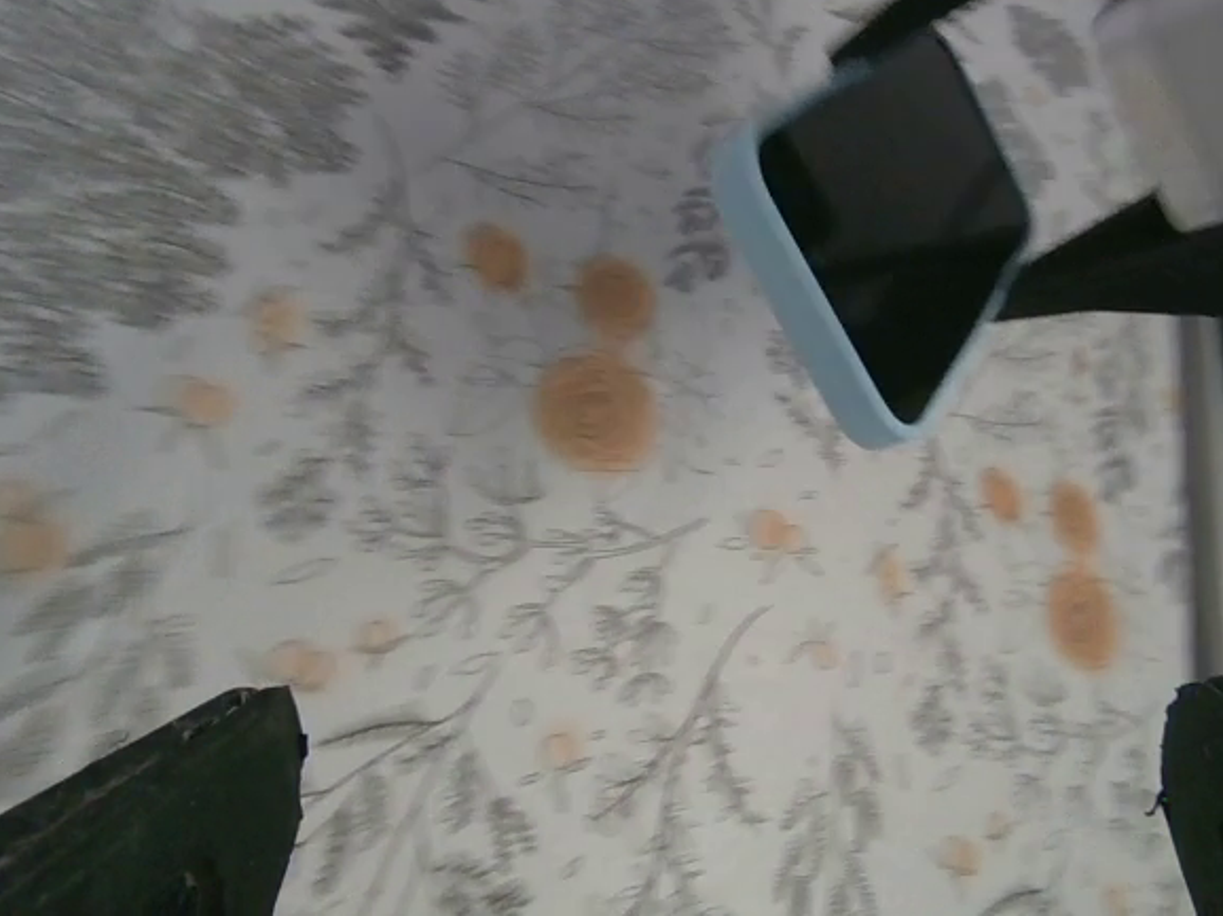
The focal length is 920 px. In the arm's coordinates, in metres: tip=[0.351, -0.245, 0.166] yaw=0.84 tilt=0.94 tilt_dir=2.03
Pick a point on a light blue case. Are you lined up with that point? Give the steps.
Light blue case: at (887, 218)
Where the gripper would land if lowered straight down: (450, 777)
Gap right in the picture ~ 0.070 m
Gap up in the picture ~ 0.119 m
Picture right, in the arm's axes = (cos(yaw), sin(yaw)) = (cos(0.84), sin(0.84)) = (0.667, 0.745)
Picture up, in the arm's axes = (-sin(yaw), cos(yaw)) = (-0.745, 0.667)
Move = gap right * picture right + gap up * picture up = 0.070 * (0.667, 0.745) + 0.119 * (-0.745, 0.667) = (-0.042, 0.132) m
Target = tip + move = (0.351, -0.245) + (-0.042, 0.132) = (0.309, -0.113) m
Length of the move = sqrt((-0.042)**2 + 0.132**2) = 0.139 m
Lined up (within 0.02 m)? 0.139 >= 0.02, so no
